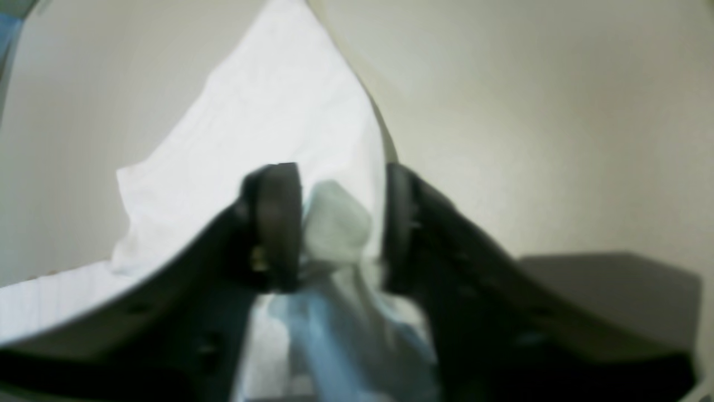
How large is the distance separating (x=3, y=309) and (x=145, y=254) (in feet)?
0.88

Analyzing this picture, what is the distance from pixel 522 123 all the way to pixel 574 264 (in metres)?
0.05

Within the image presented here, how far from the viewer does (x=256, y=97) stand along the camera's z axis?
6.91 inches

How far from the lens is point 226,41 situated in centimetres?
19.7

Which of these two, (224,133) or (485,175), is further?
(224,133)

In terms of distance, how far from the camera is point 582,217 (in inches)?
3.54

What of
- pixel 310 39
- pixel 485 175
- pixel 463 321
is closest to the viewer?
pixel 463 321

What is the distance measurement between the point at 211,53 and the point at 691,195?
0.24 meters

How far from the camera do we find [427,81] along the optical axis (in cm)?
12.1

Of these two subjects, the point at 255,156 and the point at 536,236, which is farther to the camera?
the point at 255,156

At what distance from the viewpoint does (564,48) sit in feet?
0.32

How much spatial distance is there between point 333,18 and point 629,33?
0.388 feet

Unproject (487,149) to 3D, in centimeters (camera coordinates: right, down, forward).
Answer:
(4.5, -1.8, 10.6)

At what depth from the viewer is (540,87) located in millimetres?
101

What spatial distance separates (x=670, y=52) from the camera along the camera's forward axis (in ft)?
0.28

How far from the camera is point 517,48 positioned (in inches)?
4.17

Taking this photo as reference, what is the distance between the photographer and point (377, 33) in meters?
0.14

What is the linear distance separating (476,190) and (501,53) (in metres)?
0.05

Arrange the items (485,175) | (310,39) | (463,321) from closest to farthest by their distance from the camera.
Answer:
(463,321) < (485,175) < (310,39)

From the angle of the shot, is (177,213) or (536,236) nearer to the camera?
(536,236)

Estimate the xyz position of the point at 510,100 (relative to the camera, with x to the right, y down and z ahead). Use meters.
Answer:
(0.053, -0.035, 0.104)

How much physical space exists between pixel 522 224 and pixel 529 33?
66 mm

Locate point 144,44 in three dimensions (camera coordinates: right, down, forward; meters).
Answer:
(-0.173, -0.127, 0.247)
